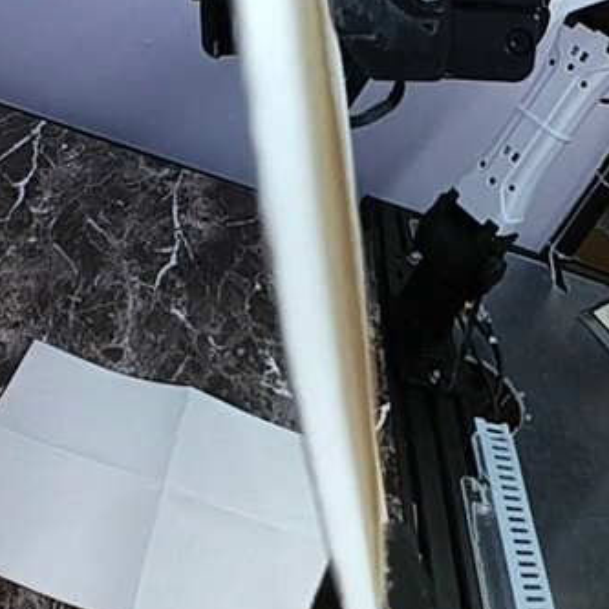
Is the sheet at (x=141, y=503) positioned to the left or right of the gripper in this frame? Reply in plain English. Left, that's it.
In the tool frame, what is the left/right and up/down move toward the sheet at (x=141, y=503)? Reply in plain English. Shift 14.5 centimetres left and 23.2 centimetres down.
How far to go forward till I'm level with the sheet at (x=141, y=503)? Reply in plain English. Still 19.1 centimetres.
